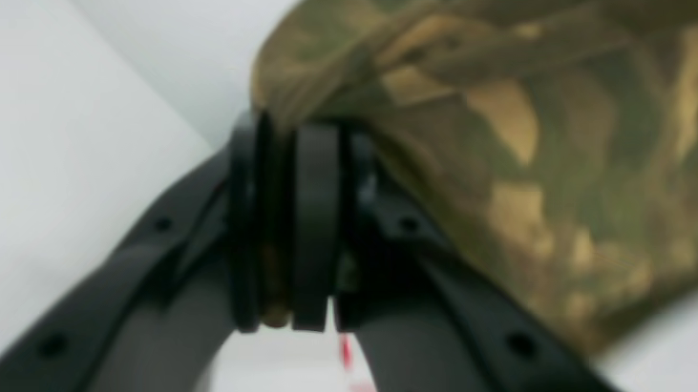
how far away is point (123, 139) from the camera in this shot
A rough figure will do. 58 centimeters
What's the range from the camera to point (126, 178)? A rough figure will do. 57 centimeters
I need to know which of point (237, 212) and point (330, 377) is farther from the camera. point (330, 377)
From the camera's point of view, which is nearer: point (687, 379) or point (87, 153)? point (687, 379)
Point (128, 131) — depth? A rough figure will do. 58 centimeters
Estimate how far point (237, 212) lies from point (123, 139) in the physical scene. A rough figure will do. 55 centimeters
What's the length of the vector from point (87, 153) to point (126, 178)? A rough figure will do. 5 centimeters
